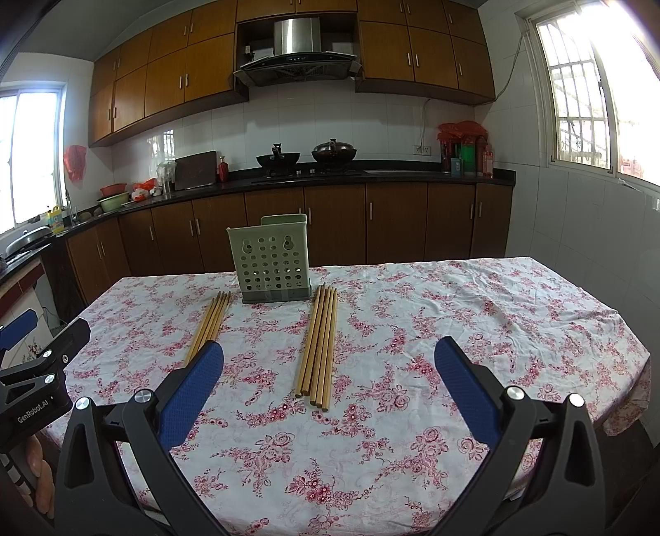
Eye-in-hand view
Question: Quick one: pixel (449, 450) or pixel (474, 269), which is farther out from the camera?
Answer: I'd go with pixel (474, 269).

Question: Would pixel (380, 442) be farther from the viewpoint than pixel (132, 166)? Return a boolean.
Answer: False

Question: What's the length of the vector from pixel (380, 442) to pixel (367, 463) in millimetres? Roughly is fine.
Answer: 26 mm

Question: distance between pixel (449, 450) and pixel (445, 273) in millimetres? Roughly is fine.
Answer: Straight line: 401 mm.

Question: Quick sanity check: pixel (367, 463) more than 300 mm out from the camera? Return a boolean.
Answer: False

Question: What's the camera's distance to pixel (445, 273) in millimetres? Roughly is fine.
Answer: It's about 511 mm away.

